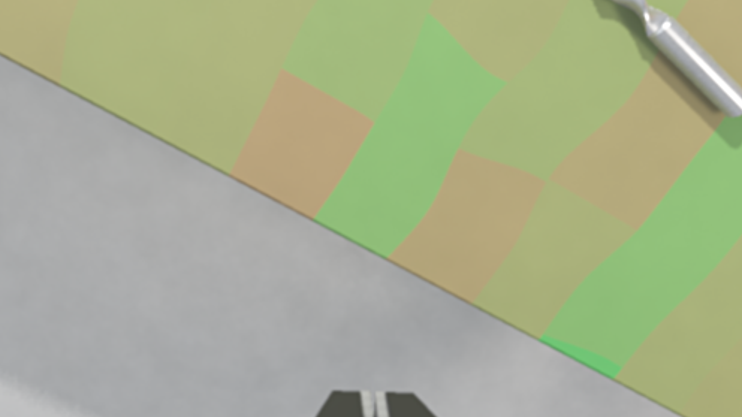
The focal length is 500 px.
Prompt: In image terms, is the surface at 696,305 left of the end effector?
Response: no

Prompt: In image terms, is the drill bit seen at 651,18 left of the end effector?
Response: no

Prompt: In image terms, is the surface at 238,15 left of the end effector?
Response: yes

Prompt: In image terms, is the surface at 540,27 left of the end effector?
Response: no

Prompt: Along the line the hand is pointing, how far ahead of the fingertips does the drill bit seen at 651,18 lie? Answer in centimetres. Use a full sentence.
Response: The axial distance from the jaws to the drill bit seen at 651,18 is 11.9 centimetres.

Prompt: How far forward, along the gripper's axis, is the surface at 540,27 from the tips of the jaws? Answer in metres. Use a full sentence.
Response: The fingertips would come level with the surface at 540,27 after a forward move of 0.127 metres.

